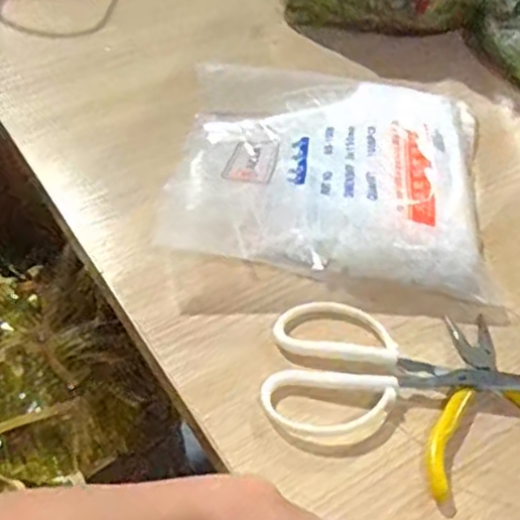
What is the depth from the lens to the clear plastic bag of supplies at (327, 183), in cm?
48.3
